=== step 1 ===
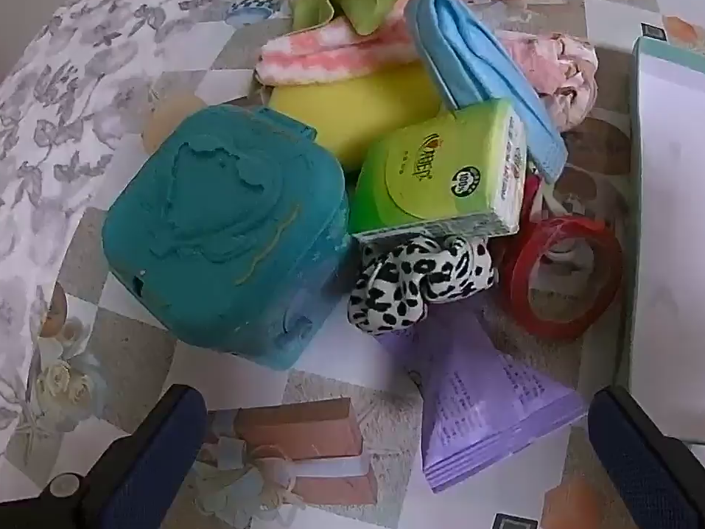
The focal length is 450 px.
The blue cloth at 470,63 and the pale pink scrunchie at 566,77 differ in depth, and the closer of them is the blue cloth.
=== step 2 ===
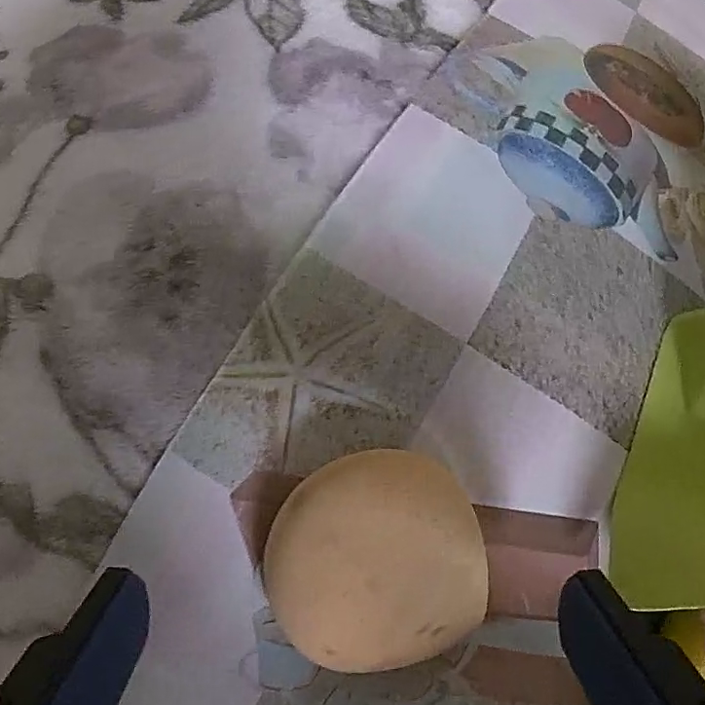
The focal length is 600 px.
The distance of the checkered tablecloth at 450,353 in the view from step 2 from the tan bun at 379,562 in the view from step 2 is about 5.8 centimeters.
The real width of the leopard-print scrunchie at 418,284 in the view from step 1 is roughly 2.6 centimeters.
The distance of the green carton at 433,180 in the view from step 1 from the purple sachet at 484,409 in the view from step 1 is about 8.2 centimeters.
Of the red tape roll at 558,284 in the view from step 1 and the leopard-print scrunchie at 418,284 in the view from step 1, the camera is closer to the leopard-print scrunchie.
